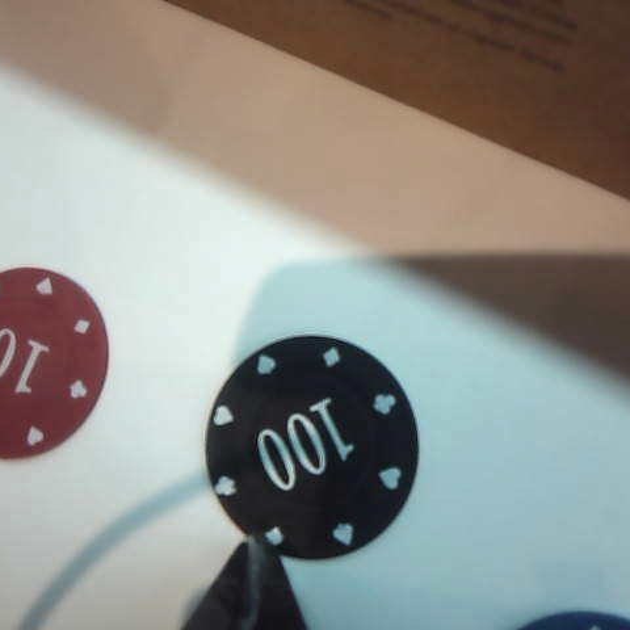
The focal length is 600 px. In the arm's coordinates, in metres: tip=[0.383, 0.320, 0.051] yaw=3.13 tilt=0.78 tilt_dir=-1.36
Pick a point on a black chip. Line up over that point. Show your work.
Black chip: at (313, 446)
Where the gripper would land: (273, 536)
Gap right in the picture ≈ 0.007 m
Gap up in the picture ≈ 0.016 m
Picture right, in the arm's axes = (cos(yaw), sin(yaw)) = (cos(3.13), sin(3.13)) = (-1.000, 0.012)
Picture up, in the arm's axes = (-sin(yaw), cos(yaw)) = (-0.012, -1.000)
Move = gap right × picture right + gap up × picture up = 0.007 × (-1.000, 0.012) + 0.016 × (-0.012, -1.000) = (-0.007, -0.016) m
Target = tip + move = (0.383, 0.320) + (-0.007, -0.016) = (0.376, 0.304) m
Length of the move = √((-0.007)² + (-0.016)²) = 0.017 m
Lined up to begin with (within 0.02 m)? 0.017 < 0.02, so yes
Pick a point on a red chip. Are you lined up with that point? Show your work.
Red chip: at (20, 361)
Where the gripper would land: (273, 536)
Gap right in the picture ≈ -0.053 m
Gap up in the picture ≈ 0.031 m
Picture right, in the arm's axes = (cos(yaw), sin(yaw)) = (cos(3.13), sin(3.13)) = (-1.000, 0.012)
Picture up, in the arm's axes = (-sin(yaw), cos(yaw)) = (-0.012, -1.000)
Move = gap right × picture right + gap up × picture up = -0.053 × (-1.000, 0.012) + 0.031 × (-0.012, -1.000) = (0.053, -0.032) m
Target = tip + move = (0.383, 0.320) + (0.053, -0.032) = (0.436, 0.288) m
Length of the move = √(0.053² + (-0.032)²) = 0.062 m
Lined up (within 0.02 m)? 0.062 ≥ 0.02, so no
